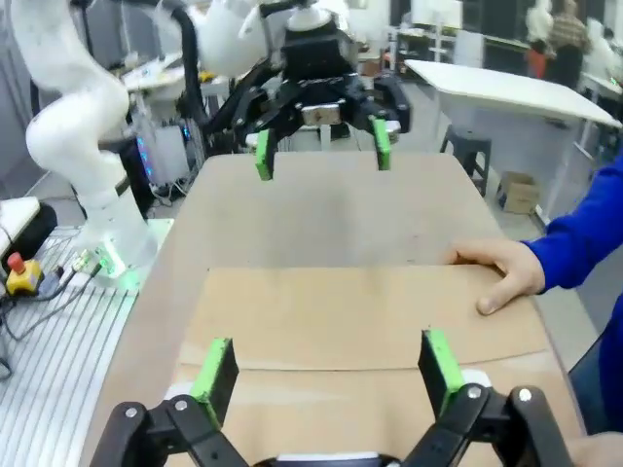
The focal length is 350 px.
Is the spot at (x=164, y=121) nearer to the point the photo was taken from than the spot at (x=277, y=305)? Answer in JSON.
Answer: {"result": false}
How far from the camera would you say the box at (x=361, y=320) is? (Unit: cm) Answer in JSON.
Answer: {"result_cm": 31.0}
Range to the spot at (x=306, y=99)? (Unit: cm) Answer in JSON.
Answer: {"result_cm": 30.4}
